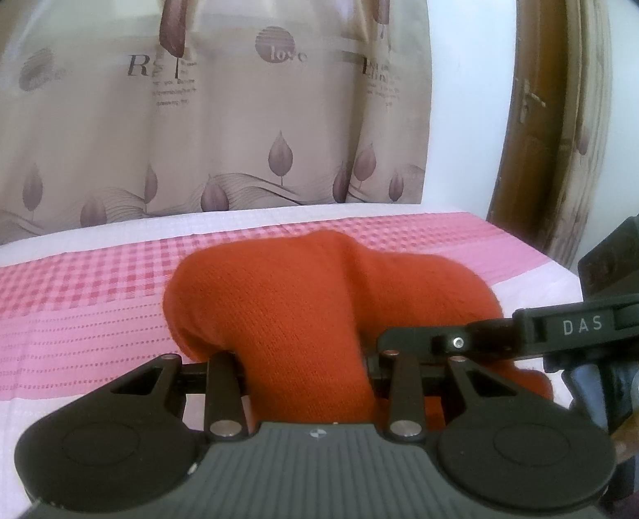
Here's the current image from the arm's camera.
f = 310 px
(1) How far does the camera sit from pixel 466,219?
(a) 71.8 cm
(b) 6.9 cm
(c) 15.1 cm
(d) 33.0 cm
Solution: a
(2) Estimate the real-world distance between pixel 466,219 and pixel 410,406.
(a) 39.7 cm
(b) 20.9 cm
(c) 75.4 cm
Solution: c
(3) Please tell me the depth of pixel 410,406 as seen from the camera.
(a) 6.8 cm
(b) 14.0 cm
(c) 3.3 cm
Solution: a
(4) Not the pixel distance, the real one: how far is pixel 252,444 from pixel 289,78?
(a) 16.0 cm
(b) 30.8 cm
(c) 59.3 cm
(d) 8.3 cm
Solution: c
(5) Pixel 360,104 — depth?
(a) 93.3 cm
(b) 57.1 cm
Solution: b
